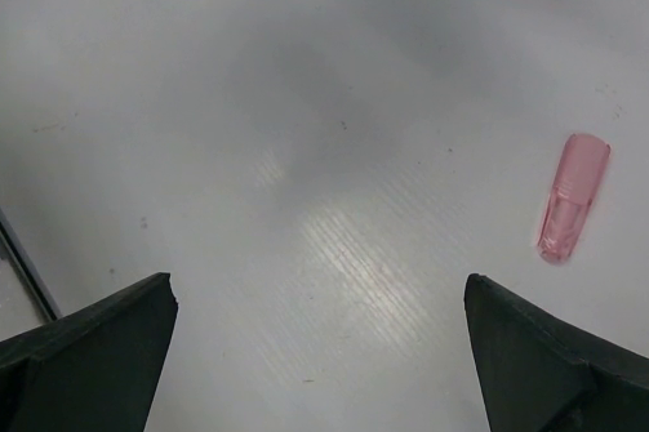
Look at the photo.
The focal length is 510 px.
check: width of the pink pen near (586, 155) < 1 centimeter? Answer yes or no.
No
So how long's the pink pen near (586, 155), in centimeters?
8.7 centimeters
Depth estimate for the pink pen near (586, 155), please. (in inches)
12.6 inches
